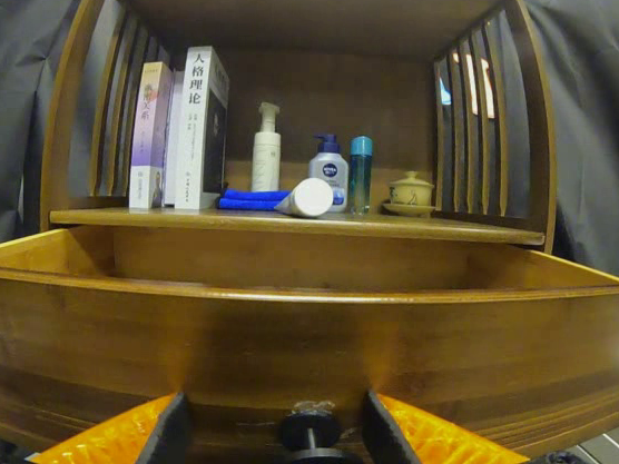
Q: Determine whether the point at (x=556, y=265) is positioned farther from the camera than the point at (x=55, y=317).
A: Yes
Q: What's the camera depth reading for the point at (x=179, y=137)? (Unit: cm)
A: About 45.1 cm
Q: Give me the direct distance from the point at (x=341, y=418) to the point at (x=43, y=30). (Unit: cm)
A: About 125.5 cm
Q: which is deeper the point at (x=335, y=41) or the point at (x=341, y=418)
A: The point at (x=335, y=41)
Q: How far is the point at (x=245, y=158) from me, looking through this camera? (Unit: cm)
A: About 65.8 cm
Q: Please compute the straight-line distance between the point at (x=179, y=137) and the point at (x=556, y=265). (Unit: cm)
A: About 47.0 cm
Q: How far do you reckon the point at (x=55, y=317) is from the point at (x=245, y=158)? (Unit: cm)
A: About 56.8 cm
